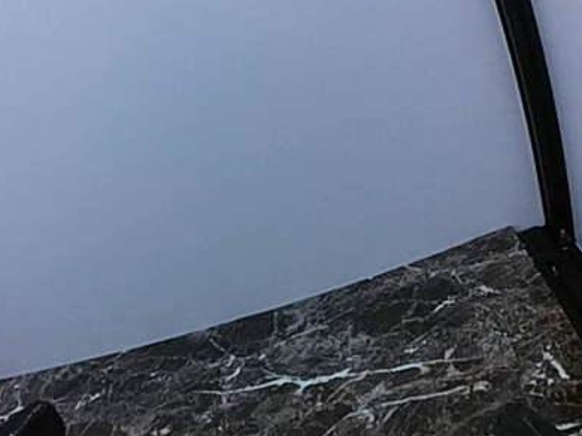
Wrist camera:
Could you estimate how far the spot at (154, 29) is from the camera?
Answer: 49.4 cm or so.
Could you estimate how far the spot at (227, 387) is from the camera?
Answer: 56.7 cm or so.
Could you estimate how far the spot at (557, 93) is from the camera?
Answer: 47.3 cm or so.
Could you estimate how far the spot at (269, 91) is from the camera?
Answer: 52.5 cm or so.
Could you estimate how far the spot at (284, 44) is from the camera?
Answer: 50.0 cm or so.
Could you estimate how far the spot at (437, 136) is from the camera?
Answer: 54.5 cm or so.
